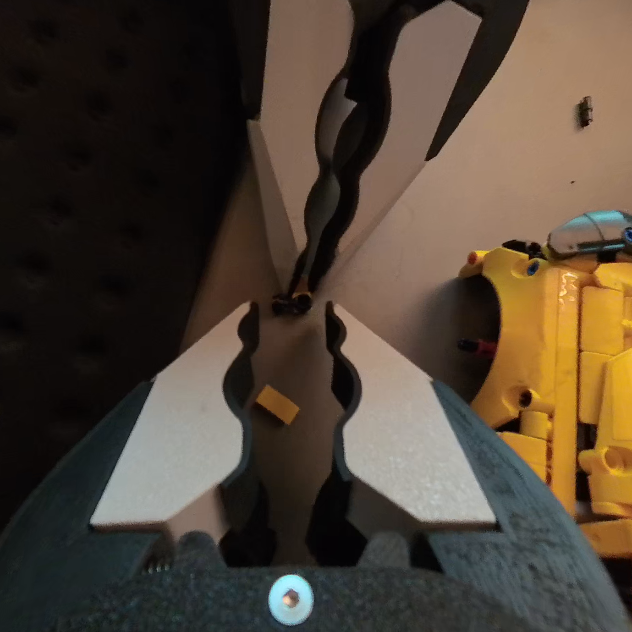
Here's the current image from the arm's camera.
> Report the depth value at the half-built yellow toy car near [601, 405].
The depth of the half-built yellow toy car near [601, 405] is 12.2 cm.
> Guess how far the spot at pixel [69, 513] is from the lens.
In this image, the depth of the spot at pixel [69, 513] is roughly 5.9 cm.
> What is the depth value of the plain grey tabletop near [524, 172]?
The plain grey tabletop near [524, 172] is at a depth of 21.3 cm.
> How far from the camera would you say the black pin near [290, 305] is?
From where the picture was taken, the black pin near [290, 305] is about 15.5 cm away.
> Could you estimate how far the spot at pixel [593, 608] is from the camera?
In camera coordinates, the spot at pixel [593, 608] has a depth of 5.1 cm.
